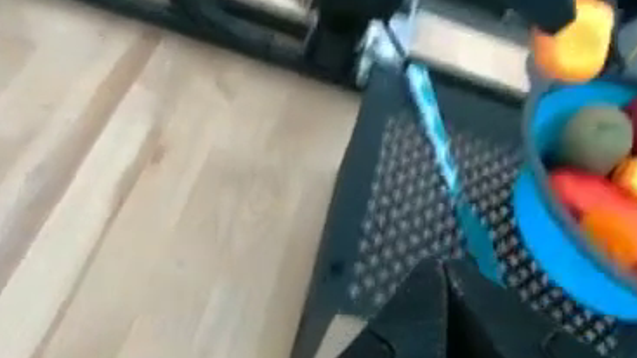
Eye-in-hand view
additional distance point column 66, row 343 beyond point column 617, row 270 - 13.9 centimetres
real distance point column 617, row 270 to point column 391, row 244 - 13.6 centimetres
lens-to-point column 445, row 322 distance - 7.8 centimetres
estimated 3D distance, point column 66, row 343 to point column 445, row 322 - 40.9 centimetres
camera depth of point column 391, row 244 - 36.1 centimetres
range to point column 606, row 18 - 19.5 centimetres
point column 209, row 127 depth - 56.1 centimetres
point column 139, row 98 / point column 209, row 127 distance - 7.2 centimetres
